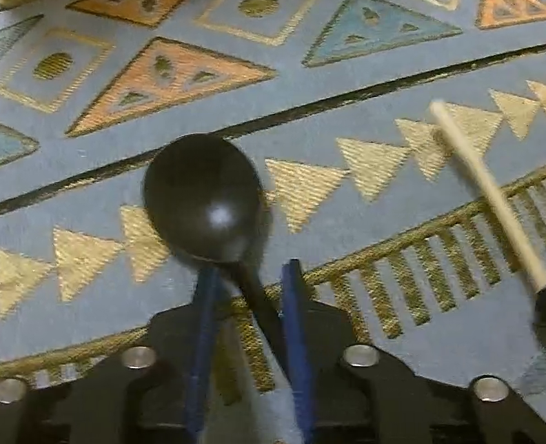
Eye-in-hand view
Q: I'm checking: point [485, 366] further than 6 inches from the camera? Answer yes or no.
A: no
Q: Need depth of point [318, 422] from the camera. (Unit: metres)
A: 0.070
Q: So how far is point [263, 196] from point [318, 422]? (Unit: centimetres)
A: 8.2
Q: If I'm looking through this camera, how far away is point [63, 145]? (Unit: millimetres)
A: 150
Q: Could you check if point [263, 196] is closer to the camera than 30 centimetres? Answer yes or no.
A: yes
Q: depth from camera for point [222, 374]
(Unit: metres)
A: 0.122
